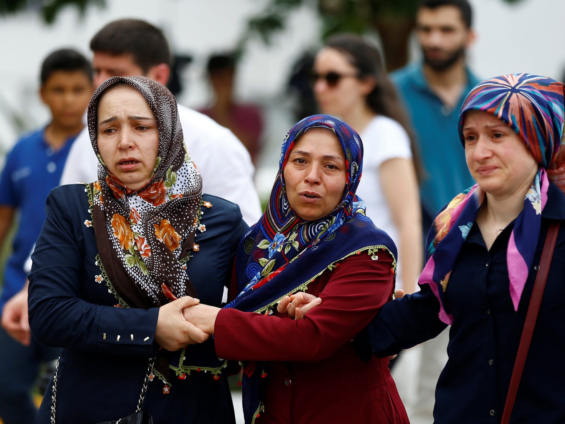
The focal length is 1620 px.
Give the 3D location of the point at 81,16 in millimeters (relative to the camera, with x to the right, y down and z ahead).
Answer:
(-1673, -1626, 13501)

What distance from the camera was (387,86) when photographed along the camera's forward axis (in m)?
9.40

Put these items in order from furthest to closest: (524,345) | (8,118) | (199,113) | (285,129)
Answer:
(285,129)
(8,118)
(199,113)
(524,345)

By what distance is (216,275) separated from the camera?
582 cm

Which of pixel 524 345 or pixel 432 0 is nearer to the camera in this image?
pixel 524 345

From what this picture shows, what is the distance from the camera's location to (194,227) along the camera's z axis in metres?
5.81

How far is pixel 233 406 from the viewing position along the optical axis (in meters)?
5.83

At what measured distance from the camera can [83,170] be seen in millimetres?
7431

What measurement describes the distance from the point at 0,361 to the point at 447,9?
403cm

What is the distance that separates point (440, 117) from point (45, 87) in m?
2.66

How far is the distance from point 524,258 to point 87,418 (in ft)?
5.18

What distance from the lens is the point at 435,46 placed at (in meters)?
11.1

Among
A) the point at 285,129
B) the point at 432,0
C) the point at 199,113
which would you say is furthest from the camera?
the point at 285,129

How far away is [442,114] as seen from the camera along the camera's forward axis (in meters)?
10.8

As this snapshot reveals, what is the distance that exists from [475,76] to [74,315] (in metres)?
6.91

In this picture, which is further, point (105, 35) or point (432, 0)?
point (432, 0)

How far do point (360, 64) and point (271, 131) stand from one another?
2047cm

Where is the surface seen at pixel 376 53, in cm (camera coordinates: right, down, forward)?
(56, -94, 966)

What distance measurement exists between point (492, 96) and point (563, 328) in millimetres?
755

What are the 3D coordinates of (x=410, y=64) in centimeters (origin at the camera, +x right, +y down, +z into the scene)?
(128, -147, 1620)

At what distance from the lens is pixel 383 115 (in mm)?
9419

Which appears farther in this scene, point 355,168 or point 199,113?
point 199,113

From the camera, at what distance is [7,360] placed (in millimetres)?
9087
